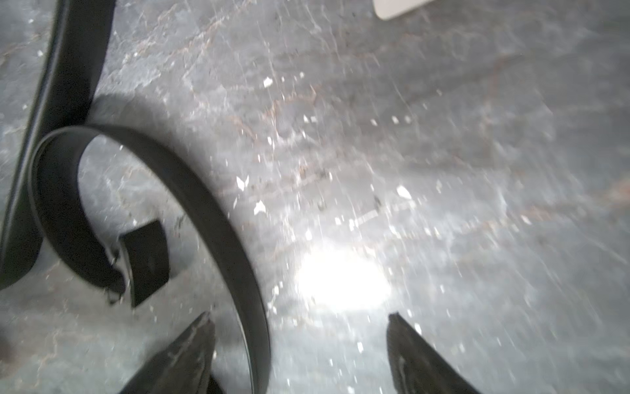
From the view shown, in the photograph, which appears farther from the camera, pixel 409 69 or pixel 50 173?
pixel 50 173

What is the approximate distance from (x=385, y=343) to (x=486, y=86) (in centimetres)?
18.7

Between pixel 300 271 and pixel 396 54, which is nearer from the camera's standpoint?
pixel 396 54

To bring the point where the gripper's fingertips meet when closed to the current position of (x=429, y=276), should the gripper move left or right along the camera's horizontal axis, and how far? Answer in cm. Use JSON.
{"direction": "right", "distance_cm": 9.1}

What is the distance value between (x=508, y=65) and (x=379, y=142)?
0.079 metres

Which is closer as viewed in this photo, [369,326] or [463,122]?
[463,122]

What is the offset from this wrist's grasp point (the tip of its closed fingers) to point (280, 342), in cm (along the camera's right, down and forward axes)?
(-2.4, 7.8, 11.4)

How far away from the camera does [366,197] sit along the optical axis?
0.161 m

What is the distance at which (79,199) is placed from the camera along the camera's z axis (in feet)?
0.749

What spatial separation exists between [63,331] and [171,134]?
31.4cm

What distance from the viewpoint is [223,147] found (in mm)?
179

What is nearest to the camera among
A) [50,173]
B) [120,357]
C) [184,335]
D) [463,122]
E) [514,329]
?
[184,335]

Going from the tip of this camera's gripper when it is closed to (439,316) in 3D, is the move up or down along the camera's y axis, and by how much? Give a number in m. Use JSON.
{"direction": "down", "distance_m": 0.034}

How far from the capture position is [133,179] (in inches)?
8.13

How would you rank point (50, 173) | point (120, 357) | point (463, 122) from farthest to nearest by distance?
point (120, 357) > point (50, 173) > point (463, 122)

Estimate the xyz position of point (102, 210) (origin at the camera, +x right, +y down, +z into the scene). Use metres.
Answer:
(-0.206, 0.013, 0.225)

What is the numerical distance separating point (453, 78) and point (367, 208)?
91mm

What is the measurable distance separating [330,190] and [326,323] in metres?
0.111

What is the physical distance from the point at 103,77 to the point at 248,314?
22.7cm

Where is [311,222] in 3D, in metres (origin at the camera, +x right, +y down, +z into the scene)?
(0.005, 0.019, 0.175)

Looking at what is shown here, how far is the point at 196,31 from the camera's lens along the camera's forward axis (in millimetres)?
163

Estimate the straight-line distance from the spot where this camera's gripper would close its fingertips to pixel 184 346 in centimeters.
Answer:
4.7

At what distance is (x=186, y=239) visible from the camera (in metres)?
0.208

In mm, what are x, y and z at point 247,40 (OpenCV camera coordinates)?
(-41, -103, 156)

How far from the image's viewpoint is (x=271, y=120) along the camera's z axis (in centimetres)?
16.5

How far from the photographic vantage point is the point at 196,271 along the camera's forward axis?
21.4 centimetres

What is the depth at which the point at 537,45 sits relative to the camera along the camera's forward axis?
0.121 m
